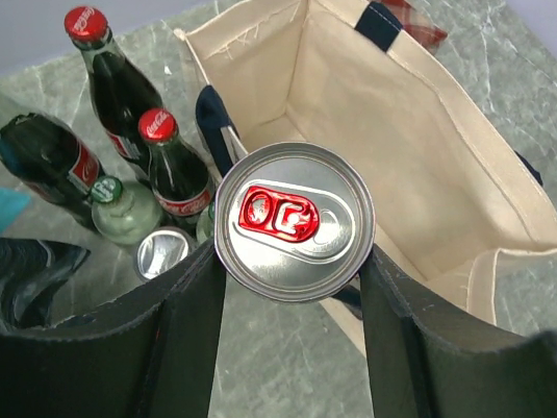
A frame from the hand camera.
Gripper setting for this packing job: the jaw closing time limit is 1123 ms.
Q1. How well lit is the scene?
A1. Evenly and fairly brightly lit

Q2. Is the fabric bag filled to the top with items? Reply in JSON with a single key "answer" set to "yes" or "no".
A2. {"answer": "no"}

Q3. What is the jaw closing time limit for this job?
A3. 1123 ms

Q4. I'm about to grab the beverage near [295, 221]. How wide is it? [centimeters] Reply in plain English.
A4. Looks like 5.0 cm.

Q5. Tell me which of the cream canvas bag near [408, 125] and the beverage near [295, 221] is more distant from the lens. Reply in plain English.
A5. I'd go with the cream canvas bag.

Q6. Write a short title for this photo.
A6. Gripper holding a can by a bag

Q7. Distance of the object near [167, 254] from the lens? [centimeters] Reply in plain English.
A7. Around 36.4 cm.

